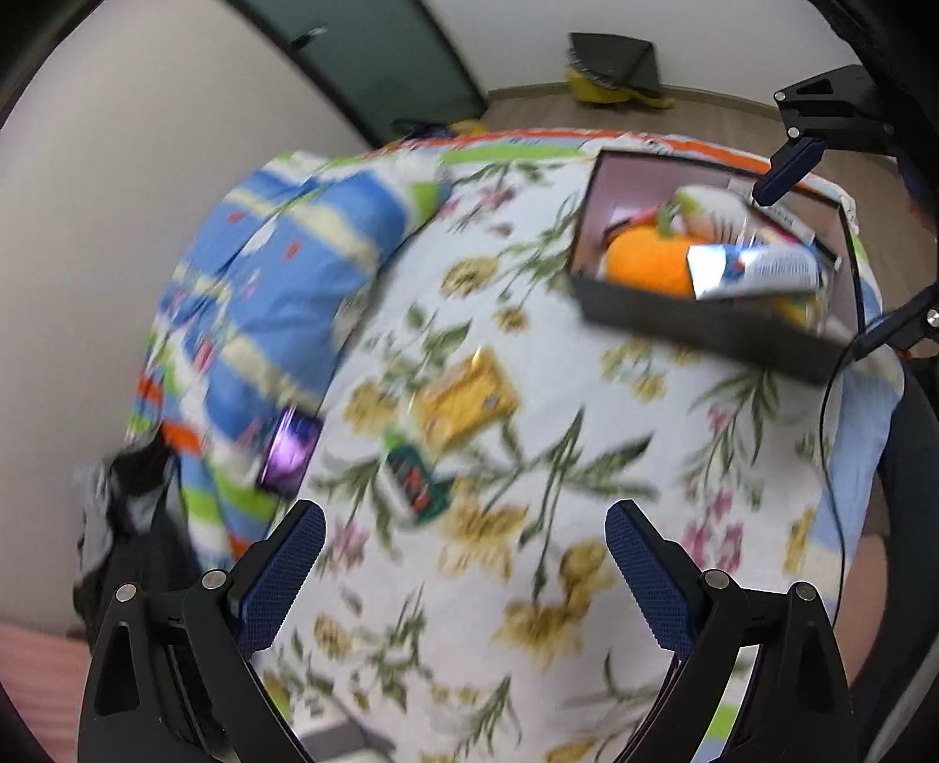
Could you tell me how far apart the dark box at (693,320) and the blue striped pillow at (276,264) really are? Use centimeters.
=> Around 57.8 cm, point to point.
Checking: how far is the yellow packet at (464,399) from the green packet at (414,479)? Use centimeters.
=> About 12.4 cm apart.
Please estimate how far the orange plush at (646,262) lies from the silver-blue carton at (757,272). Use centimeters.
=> Somewhere around 11.7 cm.
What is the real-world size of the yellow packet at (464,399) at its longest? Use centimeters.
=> Somewhere around 13.8 cm.
